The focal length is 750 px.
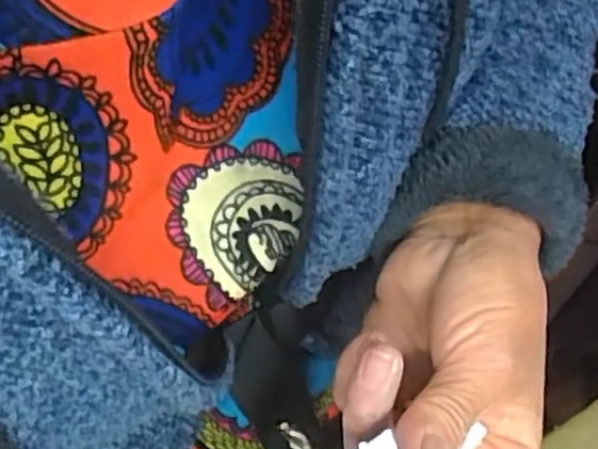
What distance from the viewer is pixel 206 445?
0.36 m

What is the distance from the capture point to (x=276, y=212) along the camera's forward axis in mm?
273

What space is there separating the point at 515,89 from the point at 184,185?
5.77 inches

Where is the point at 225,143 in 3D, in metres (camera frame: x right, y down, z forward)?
(-0.024, -0.026, 0.260)

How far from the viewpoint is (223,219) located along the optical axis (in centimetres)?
26.5

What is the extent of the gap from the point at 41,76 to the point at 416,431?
14.5 cm

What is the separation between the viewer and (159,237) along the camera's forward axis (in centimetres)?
25.2

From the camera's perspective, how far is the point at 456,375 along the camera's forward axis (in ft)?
0.79

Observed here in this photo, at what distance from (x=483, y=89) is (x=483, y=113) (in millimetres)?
11

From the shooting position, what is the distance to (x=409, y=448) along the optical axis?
0.22 meters

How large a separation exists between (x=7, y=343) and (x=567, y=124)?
236mm

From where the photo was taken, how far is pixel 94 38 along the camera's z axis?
0.684 feet

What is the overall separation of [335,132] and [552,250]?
121 mm

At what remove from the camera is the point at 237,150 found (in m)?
0.26

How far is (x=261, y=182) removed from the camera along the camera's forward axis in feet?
0.89

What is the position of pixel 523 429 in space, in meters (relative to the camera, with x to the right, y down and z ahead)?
(0.081, 0.074, 0.259)

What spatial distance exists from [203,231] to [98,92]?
0.06 meters

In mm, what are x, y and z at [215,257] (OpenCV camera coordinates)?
(-28, 12, 263)
